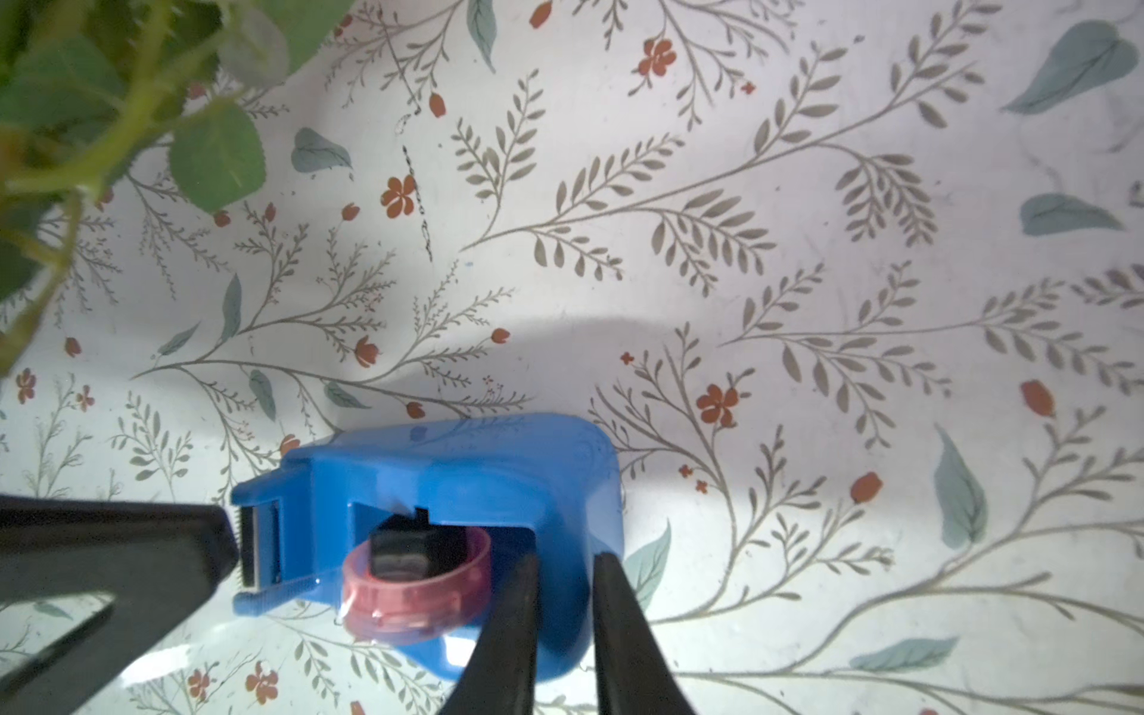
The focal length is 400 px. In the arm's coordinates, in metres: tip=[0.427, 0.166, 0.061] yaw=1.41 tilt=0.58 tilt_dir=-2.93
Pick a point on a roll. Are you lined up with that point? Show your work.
Roll: pixel (421, 594)
Spot straight below the gripper: (569, 578)
Gap right in the picture: about -0.032 m
Gap up in the picture: about -0.002 m
Picture right, in the arm's axes = (cos(yaw), sin(yaw)) = (cos(1.41), sin(1.41)) = (0.160, 0.987)
Picture up, in the arm's axes = (-sin(yaw), cos(yaw)) = (-0.987, 0.160)
Move = gap right * picture right + gap up * picture up = -0.032 * (0.160, 0.987) + (-0.002) * (-0.987, 0.160) = (-0.003, -0.032) m
New position = tip + move = (0.427, 0.166) + (-0.003, -0.032) = (0.424, 0.134) m
Distance to move = sqrt((-0.003)^2 + (-0.032)^2) = 0.032 m
Lined up (within 0.02 m)? 0.032 >= 0.02, so no
